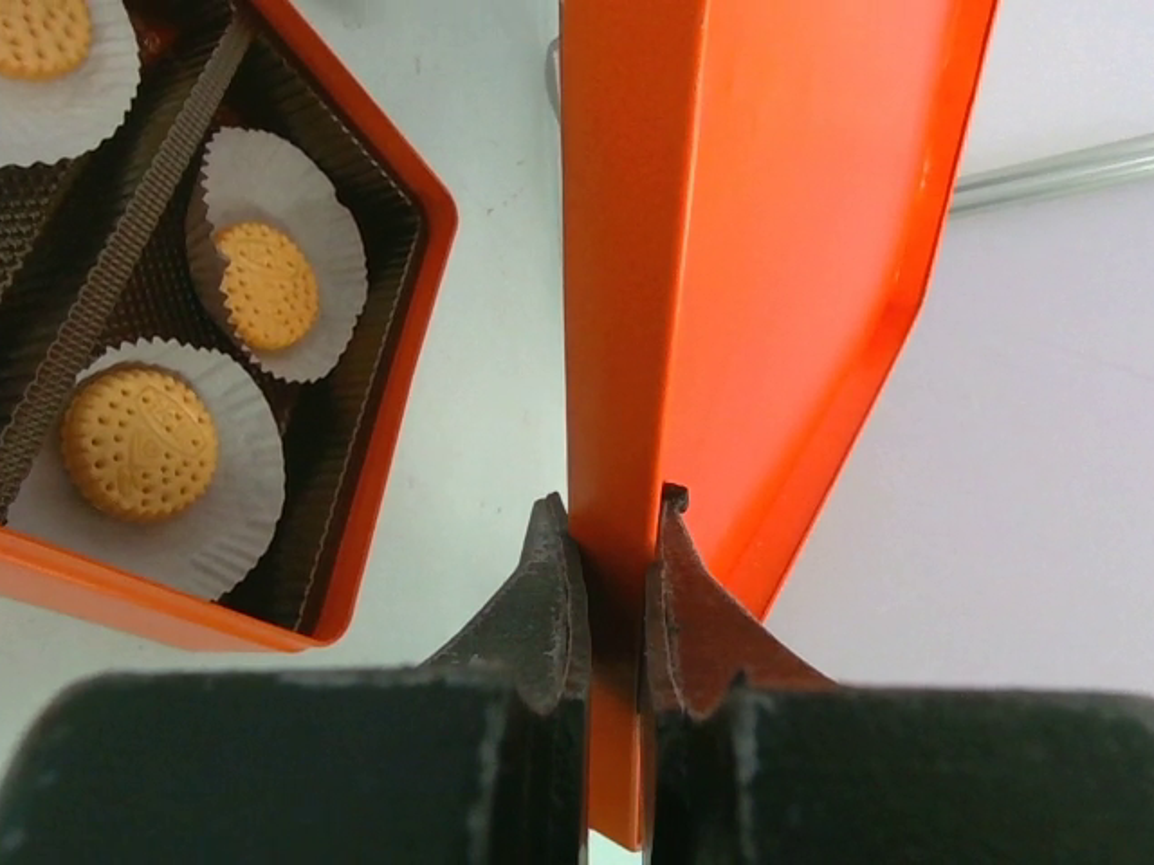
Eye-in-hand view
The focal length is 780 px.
1. Suppose the picture is mirrored top-to-bottom. Is the white paper cup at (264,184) then to the left or right of the lid?
left
2. After rotating the picture a whole turn, is the lid on the right or left of the golden round cookie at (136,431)?
right
3. To centre the white paper cup in a zoomed-in view, which direction should the view window pan, left or right?
left
4. If you spun the picture half a turn, which of the golden round cookie or the lid would sit higher in the frame?
the golden round cookie
5. Right or left: which direction should I push the golden round cookie to widen its gap from the photo's centre line?
left
